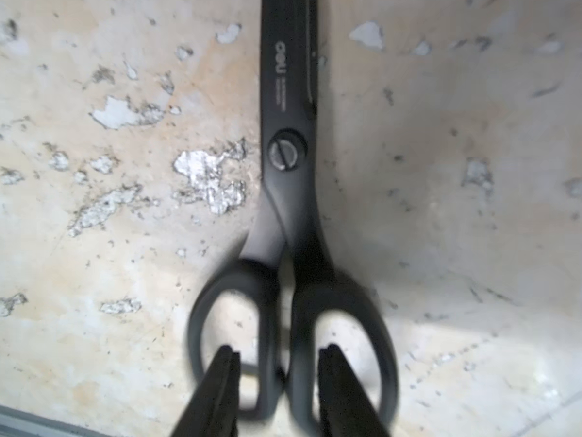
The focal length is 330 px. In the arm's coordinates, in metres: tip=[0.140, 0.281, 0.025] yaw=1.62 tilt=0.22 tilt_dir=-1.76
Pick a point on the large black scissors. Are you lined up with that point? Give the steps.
Large black scissors: pixel (288, 94)
Going straight down, the gripper lands at: (260, 366)
Gap right in the picture ≈ 0.002 m
Gap up in the picture ≈ 0.070 m
Picture right, in the arm's axes = (cos(yaw), sin(yaw)) = (cos(1.62), sin(1.62)) = (-0.049, 0.999)
Picture up, in the arm's axes = (-sin(yaw), cos(yaw)) = (-0.999, -0.049)
Move = gap right · picture right + gap up · picture up = 0.002 · (-0.049, 0.999) + 0.070 · (-0.999, -0.049) = (-0.070, -0.001) m
Target = tip + move = (0.140, 0.281) + (-0.070, -0.001) = (0.070, 0.280) m
Distance to move = √((-0.070)² + (-0.001)²) = 0.070 m
Lined up (within 0.02 m)? 0.070 ≥ 0.02, so no
